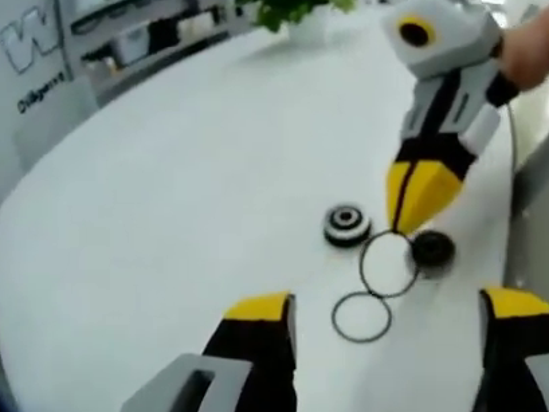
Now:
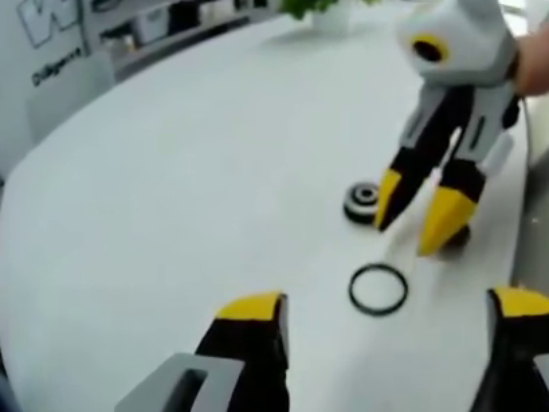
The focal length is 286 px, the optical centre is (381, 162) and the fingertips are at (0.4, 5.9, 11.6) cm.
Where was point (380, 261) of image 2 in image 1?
[363, 288]
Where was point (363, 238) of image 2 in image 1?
[344, 264]
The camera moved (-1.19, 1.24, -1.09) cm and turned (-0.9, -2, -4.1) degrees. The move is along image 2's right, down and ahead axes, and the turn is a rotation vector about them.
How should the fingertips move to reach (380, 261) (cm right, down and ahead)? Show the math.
Match in image 1: (363, 288)
Lens distortion: too large to triangulate
Depth: about 22.7 cm
Right of the camera: about -0.1 cm
Down from the camera: about 8.2 cm
From the fingertips = (right, down, depth) - fingertips = (-0.1, 8.2, 22.7) - (0.4, 5.9, 11.6) = (-0.5, 2.3, 11.1) cm
Between the fingers? no
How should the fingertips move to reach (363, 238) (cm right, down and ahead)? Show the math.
Match in image 1: (344, 264)
Lens distortion: too large to triangulate
Depth: about 24.6 cm
Right of the camera: about -1.7 cm
Down from the camera: about 6.7 cm
From the fingertips = (right, down, depth) - fingertips = (-1.7, 6.7, 24.6) - (0.4, 5.9, 11.6) = (-2.1, 0.8, 13.0) cm
Between the fingers? no
